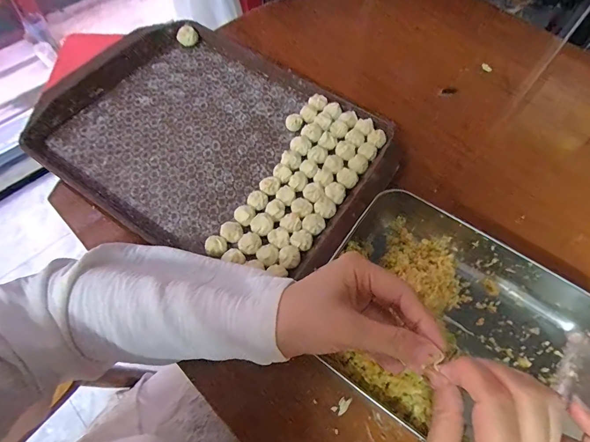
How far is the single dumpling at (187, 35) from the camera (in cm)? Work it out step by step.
Endpoints: (179, 28), (196, 44)
Physical size ~ 3.5 cm
Size in the image = sqrt((196 - 179)**2 + (44 - 28)**2) = 23 px
Focal length ~ 350 px
Distance from the camera = focal length * physical size / size in the image = 350 * 3.5 / 23 = 53.3 cm
